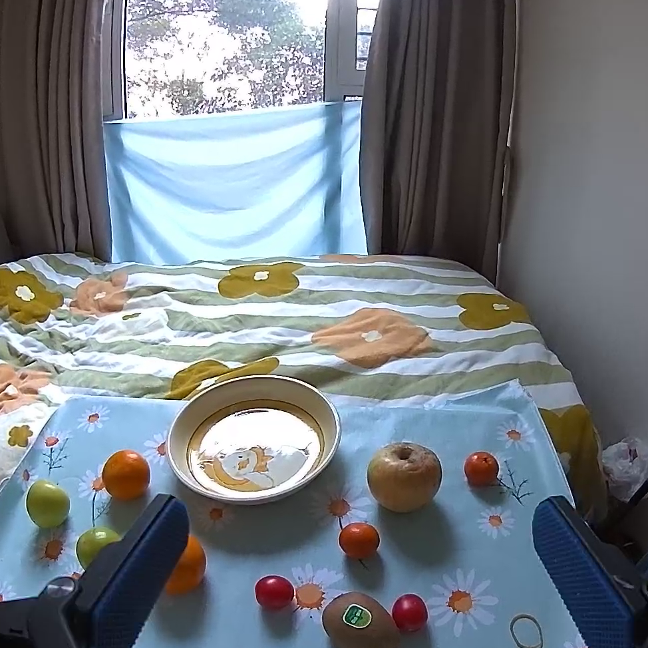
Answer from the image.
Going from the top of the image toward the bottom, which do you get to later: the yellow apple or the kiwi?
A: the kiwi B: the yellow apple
A
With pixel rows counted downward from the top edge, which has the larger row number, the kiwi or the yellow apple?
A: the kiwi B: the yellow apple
A
